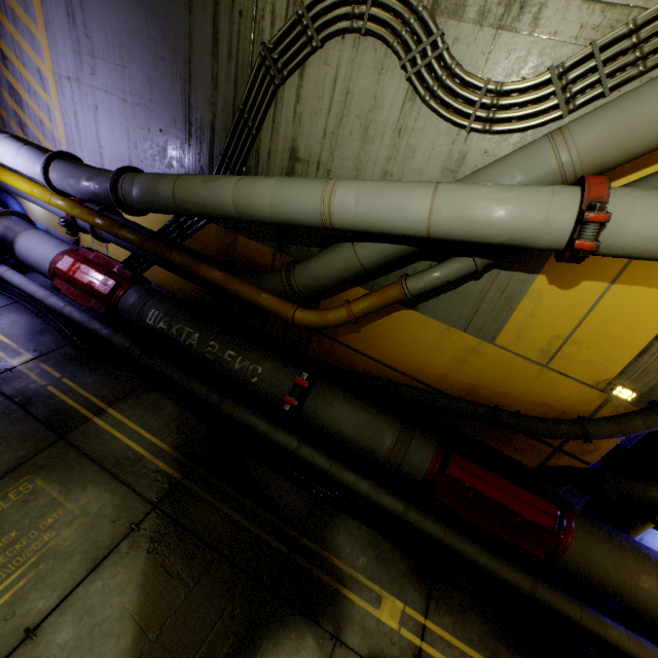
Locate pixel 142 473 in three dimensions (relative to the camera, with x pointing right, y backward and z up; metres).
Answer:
(-2.18, -3.85, -1.69)

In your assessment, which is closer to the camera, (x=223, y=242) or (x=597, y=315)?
(x=597, y=315)

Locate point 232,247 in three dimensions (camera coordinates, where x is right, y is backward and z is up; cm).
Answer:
(-159, -543, 135)

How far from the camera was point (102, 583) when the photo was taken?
118 inches

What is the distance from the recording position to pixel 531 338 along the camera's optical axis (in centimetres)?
406

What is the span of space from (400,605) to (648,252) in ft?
12.7

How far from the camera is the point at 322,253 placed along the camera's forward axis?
4.10m

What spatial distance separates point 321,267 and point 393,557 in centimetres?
348

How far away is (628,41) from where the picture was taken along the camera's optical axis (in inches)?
105

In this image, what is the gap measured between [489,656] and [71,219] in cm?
822

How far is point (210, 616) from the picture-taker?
9.78 feet

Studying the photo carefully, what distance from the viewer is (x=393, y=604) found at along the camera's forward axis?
3391 mm

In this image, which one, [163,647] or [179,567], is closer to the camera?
[163,647]

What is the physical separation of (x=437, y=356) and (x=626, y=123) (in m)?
3.03

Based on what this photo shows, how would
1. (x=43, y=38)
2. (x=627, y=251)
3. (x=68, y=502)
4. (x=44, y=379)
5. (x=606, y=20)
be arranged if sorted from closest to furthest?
(x=627, y=251) < (x=606, y=20) < (x=68, y=502) < (x=44, y=379) < (x=43, y=38)

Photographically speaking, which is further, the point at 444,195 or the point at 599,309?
the point at 599,309

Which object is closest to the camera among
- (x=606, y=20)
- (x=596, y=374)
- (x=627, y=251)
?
(x=627, y=251)

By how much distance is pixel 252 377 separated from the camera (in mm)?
4699

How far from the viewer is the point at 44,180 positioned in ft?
15.5

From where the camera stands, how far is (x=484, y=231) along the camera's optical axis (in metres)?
2.70

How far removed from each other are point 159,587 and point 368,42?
581cm

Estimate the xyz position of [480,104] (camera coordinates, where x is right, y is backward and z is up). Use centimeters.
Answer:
(150, -325, 222)

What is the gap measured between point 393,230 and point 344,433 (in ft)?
8.72
